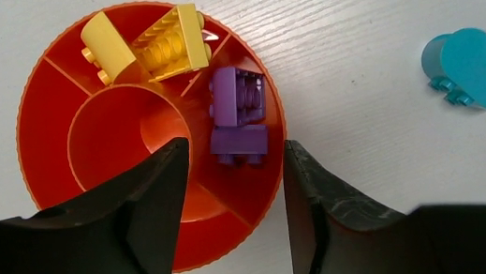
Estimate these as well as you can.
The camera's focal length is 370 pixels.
From the camera's perspective, does the round orange tub @ (84,131) sit right or left of the hand?
Left
Is the straight-line distance from the robot's fingertips to the purple lego @ (239,89) more than 100 mm? True or false?
False
The purple lego @ (239,89) remains still. In the picture, must the round orange tub @ (84,131) travel down or up to get to it?
Up
